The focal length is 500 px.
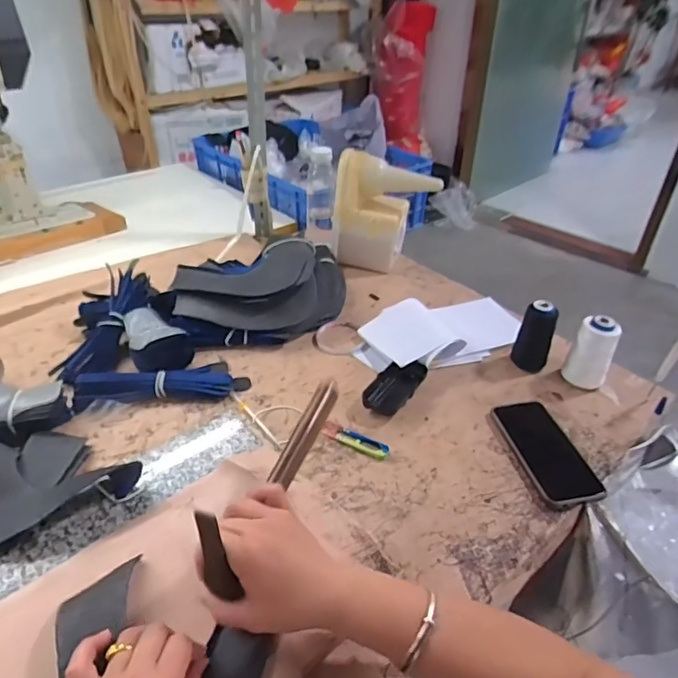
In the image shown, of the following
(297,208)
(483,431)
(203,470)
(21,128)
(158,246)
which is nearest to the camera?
(203,470)

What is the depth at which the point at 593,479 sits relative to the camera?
1.905 feet

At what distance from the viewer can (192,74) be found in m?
2.10

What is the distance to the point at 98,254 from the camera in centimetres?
95.3

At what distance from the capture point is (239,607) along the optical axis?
0.37 m

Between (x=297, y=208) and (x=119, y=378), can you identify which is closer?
(x=119, y=378)

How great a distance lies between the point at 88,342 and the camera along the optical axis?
723 mm

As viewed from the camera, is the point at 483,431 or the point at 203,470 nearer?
the point at 203,470

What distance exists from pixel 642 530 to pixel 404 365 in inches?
13.59

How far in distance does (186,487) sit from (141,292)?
1.186ft

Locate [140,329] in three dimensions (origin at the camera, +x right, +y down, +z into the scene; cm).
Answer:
(-28.3, -1.3, 71.2)

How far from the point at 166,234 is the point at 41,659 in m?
0.76

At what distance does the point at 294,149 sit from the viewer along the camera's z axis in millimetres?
1501

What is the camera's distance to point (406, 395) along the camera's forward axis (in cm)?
67.3

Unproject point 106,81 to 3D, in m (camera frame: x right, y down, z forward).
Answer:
(-0.940, -1.044, 2.023)

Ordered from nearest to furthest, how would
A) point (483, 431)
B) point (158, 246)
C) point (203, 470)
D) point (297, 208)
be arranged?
point (203, 470) < point (483, 431) < point (158, 246) < point (297, 208)

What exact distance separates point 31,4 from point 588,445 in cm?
244.6

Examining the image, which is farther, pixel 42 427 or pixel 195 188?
pixel 195 188

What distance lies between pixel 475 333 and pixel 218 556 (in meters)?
0.54

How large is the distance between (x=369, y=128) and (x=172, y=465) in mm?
1117

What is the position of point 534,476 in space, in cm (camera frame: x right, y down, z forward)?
(22.8, 16.1, 58.4)

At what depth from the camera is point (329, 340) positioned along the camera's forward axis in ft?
2.59

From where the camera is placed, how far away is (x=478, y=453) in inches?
24.32
